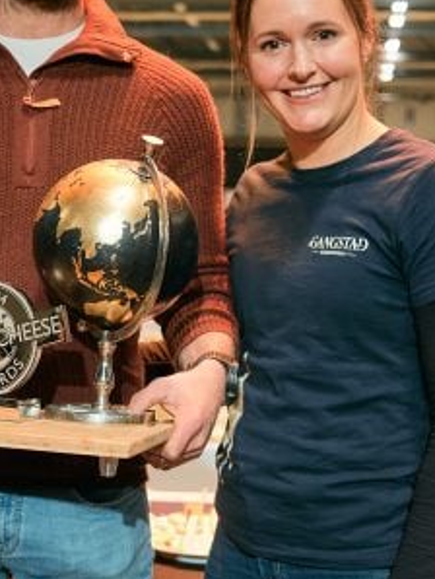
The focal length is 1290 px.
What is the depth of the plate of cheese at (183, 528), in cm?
240.2
